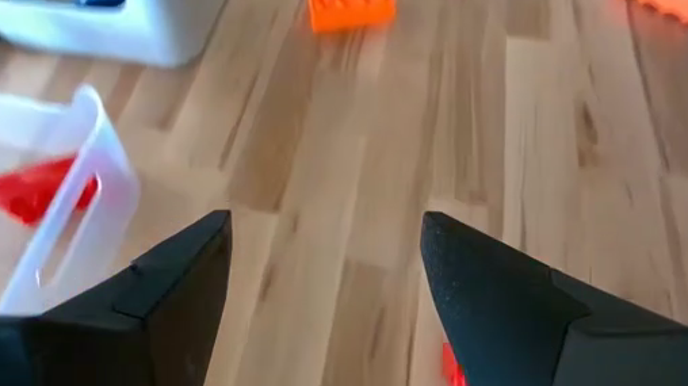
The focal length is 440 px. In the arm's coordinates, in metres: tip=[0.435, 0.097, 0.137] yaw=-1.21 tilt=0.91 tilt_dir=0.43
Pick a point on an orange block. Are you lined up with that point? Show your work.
Orange block: pixel (352, 3)
Spot straight below the gripper: (339, 337)
Gap right in the image ≈ 0.022 m
Gap up in the image ≈ 0.227 m
Image right, in the arm's axes = (cos(yaw), sin(yaw)) = (cos(-1.21), sin(-1.21)) = (0.353, -0.936)
Image up, in the arm's axes = (-sin(yaw), cos(yaw)) = (0.936, 0.353)
Move = gap right × image right + gap up × image up = 0.022 × (0.353, -0.936) + 0.227 × (0.936, 0.353) = (0.220, 0.060) m
Goal = tip + move = (0.435, 0.097) + (0.220, 0.060) = (0.655, 0.157) m
Length of the move = √(0.220² + 0.060²) = 0.228 m
Lined up (within 0.02 m)? 0.228 ≥ 0.02, so no
